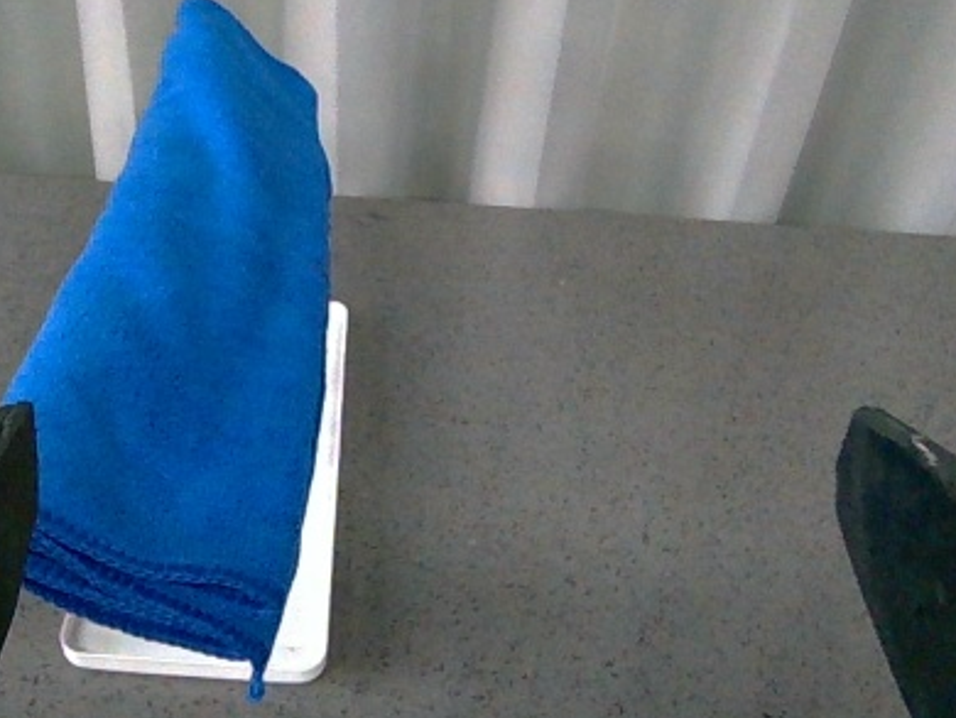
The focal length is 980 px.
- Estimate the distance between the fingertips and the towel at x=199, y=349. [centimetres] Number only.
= 21.4
